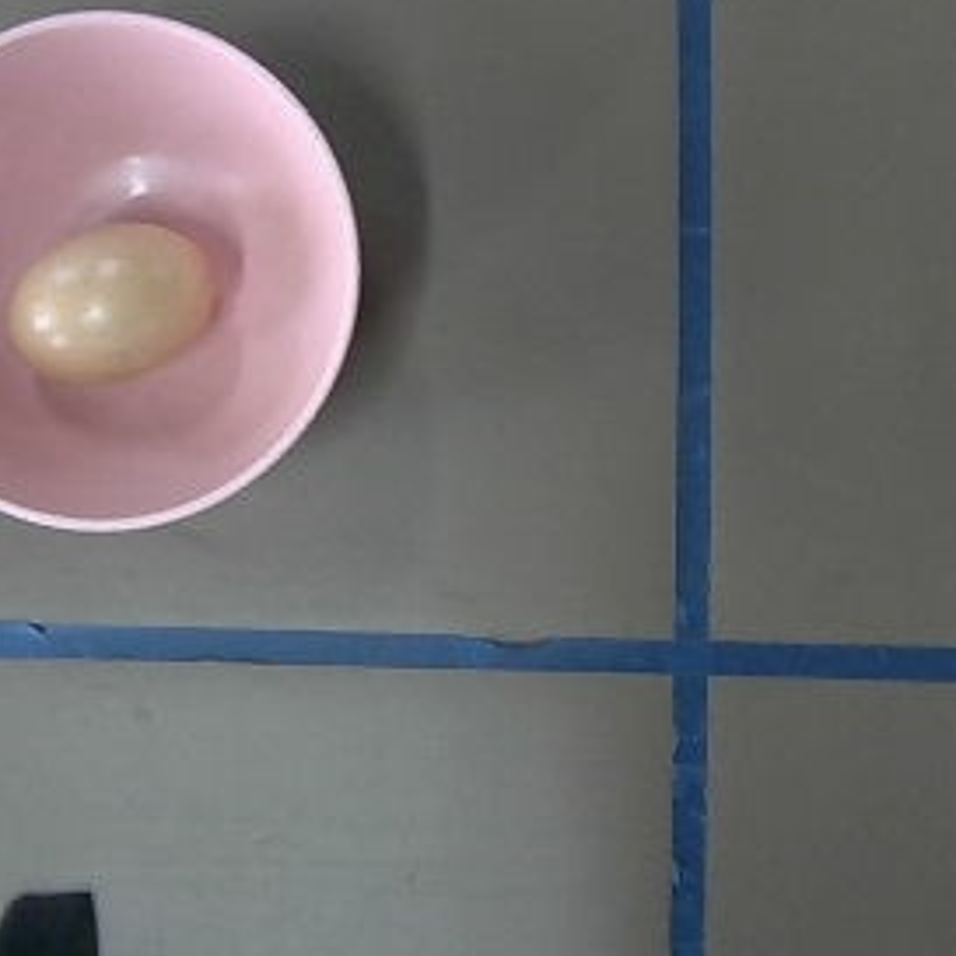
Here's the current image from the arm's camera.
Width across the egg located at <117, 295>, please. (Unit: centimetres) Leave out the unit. 5.8
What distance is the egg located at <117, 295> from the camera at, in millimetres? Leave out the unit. 454
